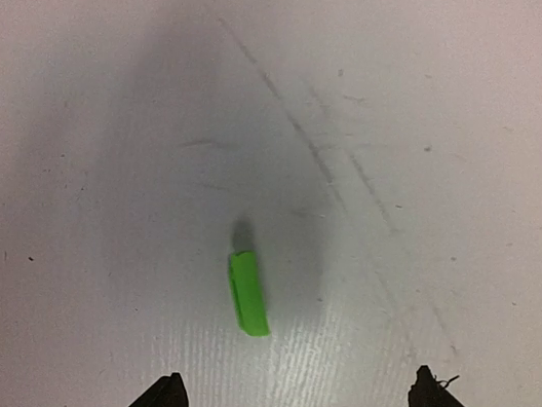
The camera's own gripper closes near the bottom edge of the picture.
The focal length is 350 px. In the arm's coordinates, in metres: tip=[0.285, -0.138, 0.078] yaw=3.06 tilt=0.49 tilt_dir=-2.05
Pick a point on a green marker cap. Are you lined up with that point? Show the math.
Green marker cap: at (243, 273)
Where the gripper would land: (270, 320)
Gap right in the picture ≈ -0.013 m
Gap up in the picture ≈ 0.024 m
Picture right, in the arm's axes = (cos(yaw), sin(yaw)) = (cos(3.06), sin(3.06)) = (-0.997, 0.082)
Picture up, in the arm's axes = (-sin(yaw), cos(yaw)) = (-0.082, -0.997)
Move = gap right × picture right + gap up × picture up = -0.013 × (-0.997, 0.082) + 0.024 × (-0.082, -0.997) = (0.011, -0.025) m
New position = tip + move = (0.285, -0.138) + (0.011, -0.025) = (0.296, -0.163) m
Length of the move = √(0.011² + (-0.025)²) = 0.027 m
Lined up (within 0.02 m)? 0.027 ≥ 0.02, so no
